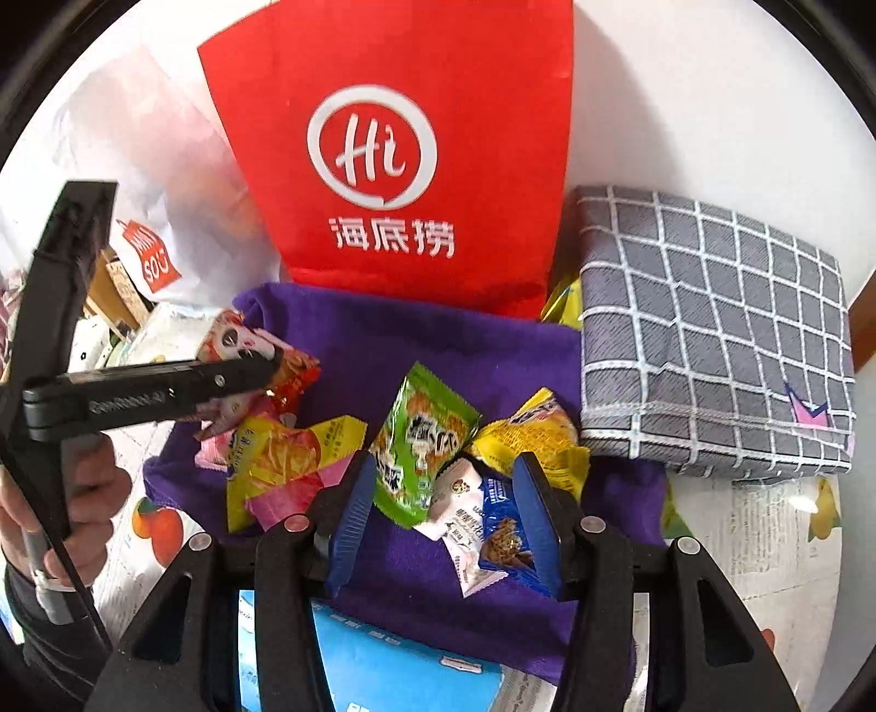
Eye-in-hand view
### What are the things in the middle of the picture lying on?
A purple cloth

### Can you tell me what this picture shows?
A gripper reaches over colorful snack packets on a purple cloth, with a red paper bag behind them, a grey checked fabric item on the right and a hand holding another black device on the left.

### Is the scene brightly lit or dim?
Brightly lit

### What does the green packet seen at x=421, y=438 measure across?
The breadth of the green packet seen at x=421, y=438 is about 3.9 centimeters.

